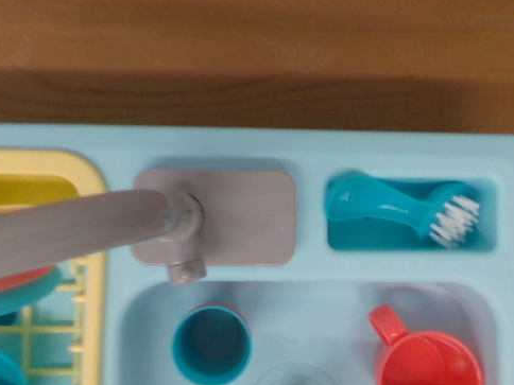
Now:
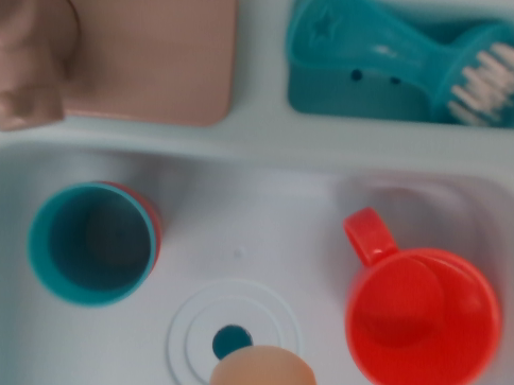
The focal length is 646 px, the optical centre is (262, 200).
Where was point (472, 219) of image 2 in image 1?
[457, 307]
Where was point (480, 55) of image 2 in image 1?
[446, 205]
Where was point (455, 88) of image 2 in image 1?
[432, 225]
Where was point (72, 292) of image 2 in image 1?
[200, 378]
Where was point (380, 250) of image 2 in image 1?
[396, 334]
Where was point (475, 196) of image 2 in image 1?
[456, 292]
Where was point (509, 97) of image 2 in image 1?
[469, 226]
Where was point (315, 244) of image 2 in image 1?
[350, 332]
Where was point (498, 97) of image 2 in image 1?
[461, 228]
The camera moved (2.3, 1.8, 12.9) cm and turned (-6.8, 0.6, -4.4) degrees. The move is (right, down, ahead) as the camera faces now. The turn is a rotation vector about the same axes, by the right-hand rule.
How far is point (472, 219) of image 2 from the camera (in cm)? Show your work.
Match in image 1: (457, 307)
Lens distortion: small
With the camera's turn undone = (457, 307) rotated by (6.8, -0.6, 4.4) degrees = (441, 243)
Disparity in x = 441 - 472 = -31 px
Pixels from centre = 441 - 262 = 179 px
Depth = (focal length * move right - pixels from centre * move ahead) / disparity = (646 * 2.3 - 179 * 12.9) / (-31) = (1485.8 - 2309.1) / (-31) = -823.3 / (-31) = 26.6 cm
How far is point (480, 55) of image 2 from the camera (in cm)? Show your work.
Match in image 1: (446, 205)
Lens distortion: small
With the camera's turn undone = (446, 205) rotated by (6.8, -0.6, 4.4) degrees = (442, 142)
Disparity in y = 142 - 55 = 87 px
Pixels from centre = 142 - 200 = -58 px
Depth = (focal length * move down - pixels from centre * move ahead) / disparity = (646 * 1.8 - (-58) * 12.9) / 87 = (1162.8 - (-748.2)) / 87 = 1911 / 87 = 22.0 cm
